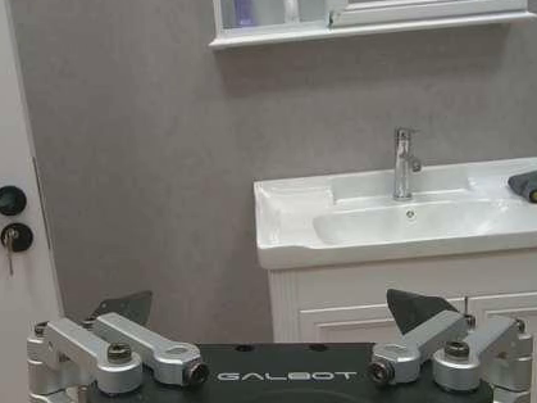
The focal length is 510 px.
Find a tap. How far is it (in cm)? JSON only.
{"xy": [409, 164], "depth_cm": 132.2}
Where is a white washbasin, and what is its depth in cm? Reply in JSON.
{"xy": [328, 218], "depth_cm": 129.9}
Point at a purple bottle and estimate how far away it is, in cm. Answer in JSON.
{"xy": [244, 0], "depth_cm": 124.8}
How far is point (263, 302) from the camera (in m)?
1.50
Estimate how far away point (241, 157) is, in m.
1.41
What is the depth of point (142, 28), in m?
1.34
